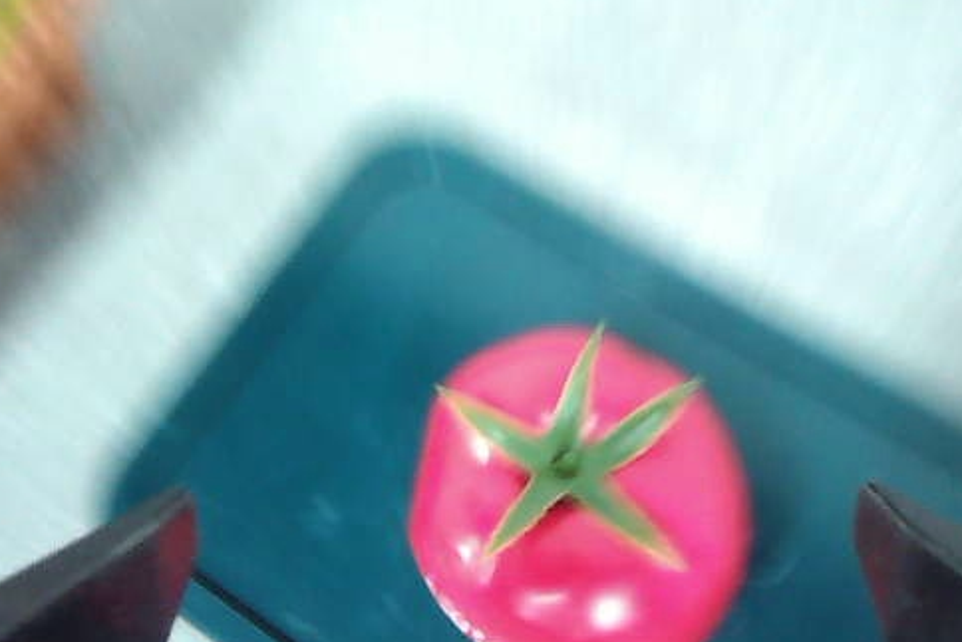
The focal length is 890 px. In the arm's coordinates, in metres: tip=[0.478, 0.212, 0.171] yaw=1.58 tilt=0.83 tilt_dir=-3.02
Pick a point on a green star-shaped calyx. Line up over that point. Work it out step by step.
Green star-shaped calyx: at (569, 456)
Where the gripper would land: (565, 588)
Error right in the picture ≈ 0.001 m
Error up in the picture ≈ 0.026 m
Picture right, in the arm's axes = (cos(yaw), sin(yaw)) = (cos(1.58), sin(1.58)) = (-0.009, 1.000)
Picture up, in the arm's axes = (-sin(yaw), cos(yaw)) = (-1.000, -0.009)
Move = error right × picture right + error up × picture up = 0.001 × (-0.009, 1.000) + 0.026 × (-1.000, -0.009) = (-0.026, 0.001) m
Target = tip + move = (0.478, 0.212) + (-0.026, 0.001) = (0.452, 0.213) m
Distance to move = √((-0.026)² + 0.001²) = 0.026 m
Lined up to begin with (within 0.02 m)? 0.026 ≥ 0.02, so no
